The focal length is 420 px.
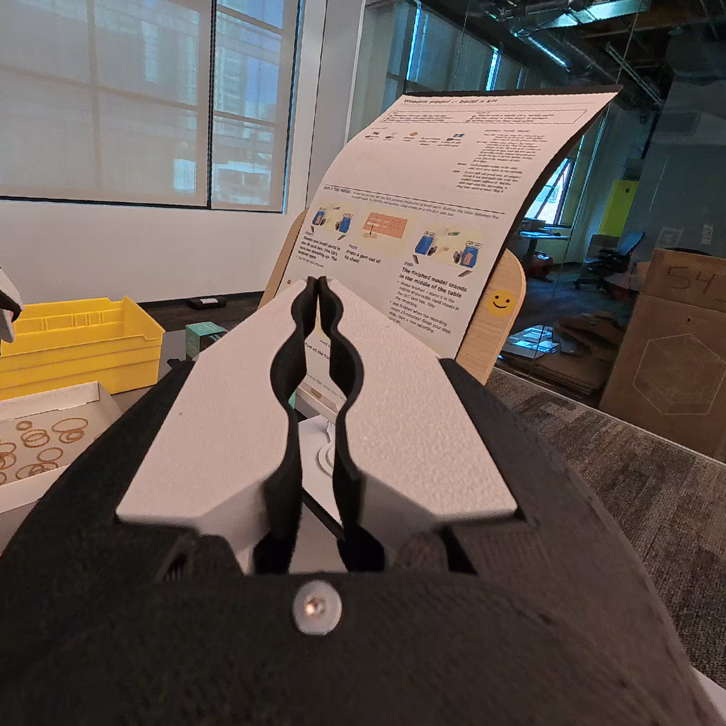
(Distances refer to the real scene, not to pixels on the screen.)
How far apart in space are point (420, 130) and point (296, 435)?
519mm

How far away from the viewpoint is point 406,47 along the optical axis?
3815 mm

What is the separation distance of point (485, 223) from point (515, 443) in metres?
0.354

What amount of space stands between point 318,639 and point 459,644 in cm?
1.6

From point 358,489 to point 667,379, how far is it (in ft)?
9.145

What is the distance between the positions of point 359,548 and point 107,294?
2.946 metres

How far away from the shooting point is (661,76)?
4956mm

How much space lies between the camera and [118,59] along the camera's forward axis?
7.478 feet

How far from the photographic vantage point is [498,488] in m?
0.073

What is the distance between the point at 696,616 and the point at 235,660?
6.046ft

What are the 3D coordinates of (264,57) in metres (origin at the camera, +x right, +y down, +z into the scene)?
(-0.772, -2.364, 2.921)

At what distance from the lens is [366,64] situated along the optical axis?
3.174m

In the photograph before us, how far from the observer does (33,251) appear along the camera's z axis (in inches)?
91.31

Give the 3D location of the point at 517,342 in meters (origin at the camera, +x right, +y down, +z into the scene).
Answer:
(1.131, -0.182, 3.273)

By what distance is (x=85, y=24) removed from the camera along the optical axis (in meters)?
2.098

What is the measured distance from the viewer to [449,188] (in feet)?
1.393

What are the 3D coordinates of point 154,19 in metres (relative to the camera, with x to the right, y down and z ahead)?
(-1.343, -2.205, 2.330)

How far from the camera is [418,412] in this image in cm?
8.5
